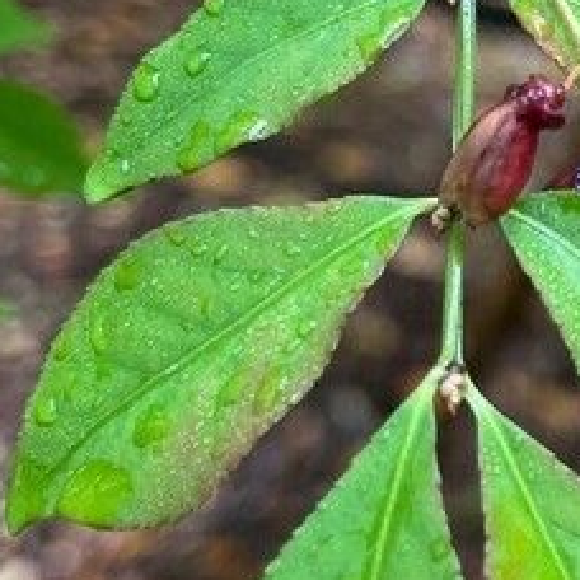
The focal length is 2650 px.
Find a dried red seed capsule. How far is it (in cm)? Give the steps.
Position in the image: (499, 151)
Endpoints: (456, 212), (550, 82)
Apparent size = sqrt((550 - 456)**2 + (212 - 82)**2) = 160 px
Physical size ~ 1.0 cm
Distance = focal length * physical size / apparent size = 2650 * 1.0 / 160 = 16.6 cm
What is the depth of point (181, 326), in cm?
16.1
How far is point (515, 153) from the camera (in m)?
0.166
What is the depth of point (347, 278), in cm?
16.3
